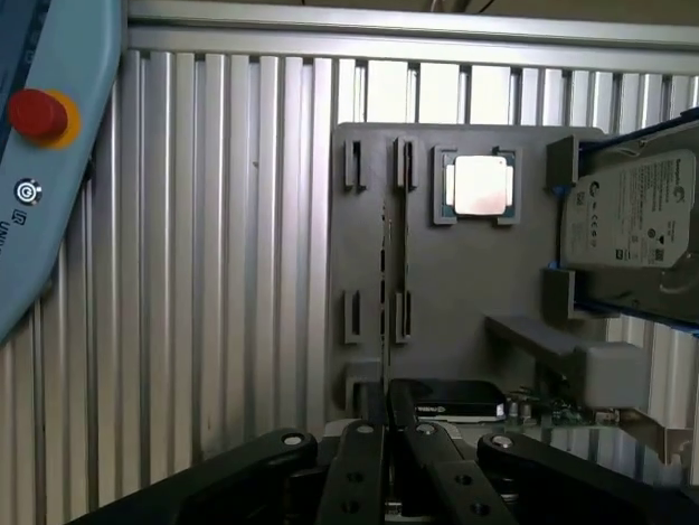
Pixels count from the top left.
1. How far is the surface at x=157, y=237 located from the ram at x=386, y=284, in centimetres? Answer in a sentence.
From the surface at x=157, y=237 to the ram at x=386, y=284 it is 17.6 cm.
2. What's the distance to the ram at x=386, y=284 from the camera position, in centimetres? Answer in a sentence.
In this image, the depth of the ram at x=386, y=284 is roughly 33.2 cm.
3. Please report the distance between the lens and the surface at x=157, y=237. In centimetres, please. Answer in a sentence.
From the lens, the surface at x=157, y=237 is about 32.9 cm away.
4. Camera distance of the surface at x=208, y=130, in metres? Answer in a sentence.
The estimated depth of the surface at x=208, y=130 from the camera is 0.329 m.
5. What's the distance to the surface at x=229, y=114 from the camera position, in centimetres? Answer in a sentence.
The estimated depth of the surface at x=229, y=114 from the camera is 33.1 cm.
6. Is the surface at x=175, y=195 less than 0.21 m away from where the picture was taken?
nope
